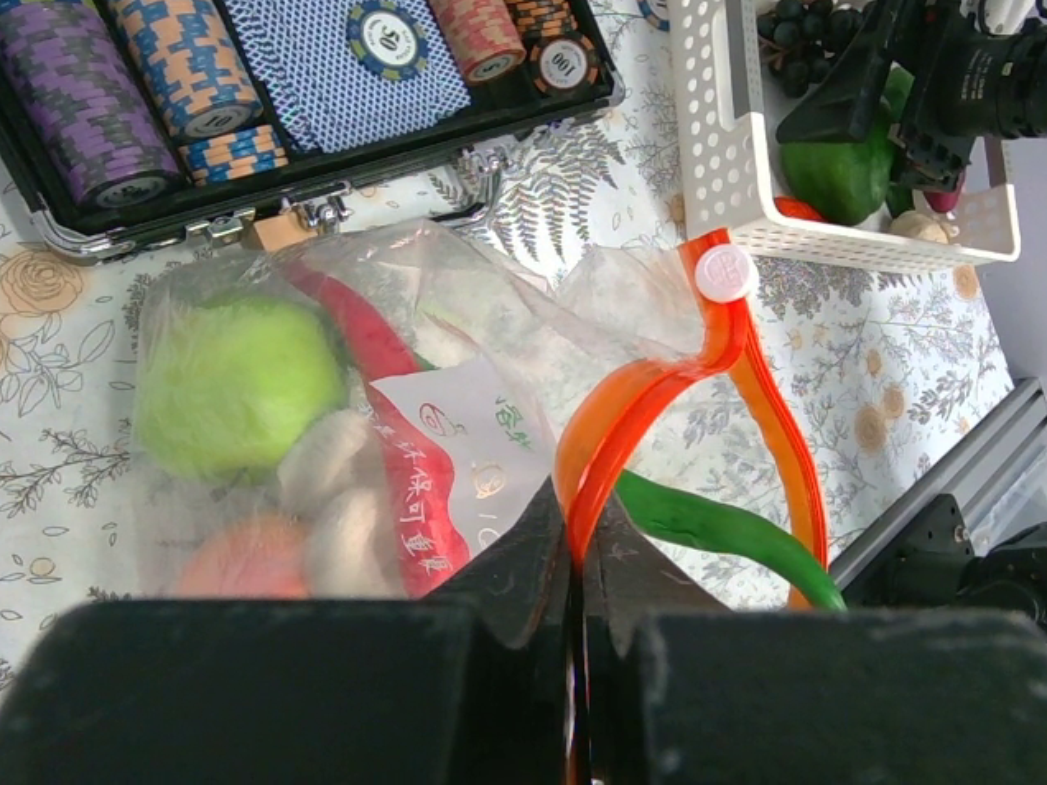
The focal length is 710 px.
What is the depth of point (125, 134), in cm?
26.6
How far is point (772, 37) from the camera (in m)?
0.523
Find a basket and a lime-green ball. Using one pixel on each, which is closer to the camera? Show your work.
Basket: at (721, 114), depth ≈ 43.6 cm
Lime-green ball: at (242, 382), depth ≈ 25.7 cm
Depths: 25.7 < 43.6
Closer: lime-green ball
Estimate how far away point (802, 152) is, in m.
0.504
